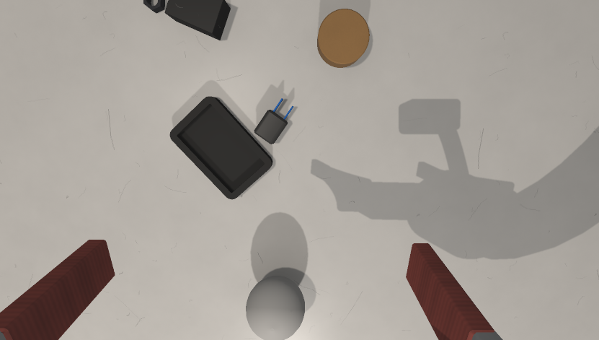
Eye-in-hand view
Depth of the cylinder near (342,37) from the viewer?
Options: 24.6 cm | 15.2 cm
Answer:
24.6 cm
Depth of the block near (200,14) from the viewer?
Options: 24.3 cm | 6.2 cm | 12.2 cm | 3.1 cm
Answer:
24.3 cm
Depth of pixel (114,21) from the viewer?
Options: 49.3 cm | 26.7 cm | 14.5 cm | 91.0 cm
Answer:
26.7 cm
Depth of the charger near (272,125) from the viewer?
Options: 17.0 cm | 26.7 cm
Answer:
26.7 cm
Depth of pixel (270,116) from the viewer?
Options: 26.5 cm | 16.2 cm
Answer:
26.5 cm
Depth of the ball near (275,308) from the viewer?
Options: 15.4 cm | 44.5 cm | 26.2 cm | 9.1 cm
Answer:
26.2 cm
